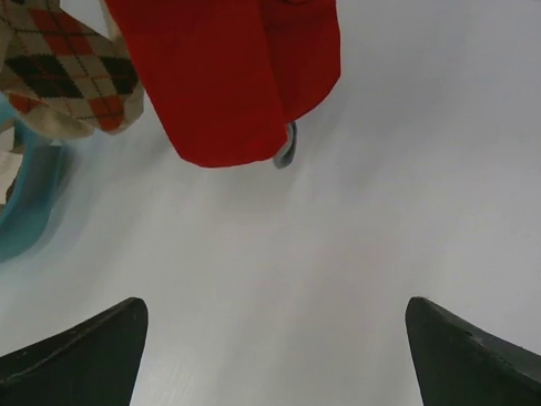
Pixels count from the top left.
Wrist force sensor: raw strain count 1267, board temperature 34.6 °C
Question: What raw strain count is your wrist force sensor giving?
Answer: 1267 counts

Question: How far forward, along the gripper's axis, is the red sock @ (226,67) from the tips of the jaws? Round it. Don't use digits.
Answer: sixteen centimetres

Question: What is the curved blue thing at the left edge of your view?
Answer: Part of a blue container

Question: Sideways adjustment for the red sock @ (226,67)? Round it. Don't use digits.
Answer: left three centimetres

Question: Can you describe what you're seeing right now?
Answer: I see a plain red piece of fabric and a checked piece of fabric over a pale surface, with part of a blue container at the left and two dark gripper fingers at the bottom.

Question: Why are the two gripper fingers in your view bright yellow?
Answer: They aren't yellow; the gripper fingers in view are black.

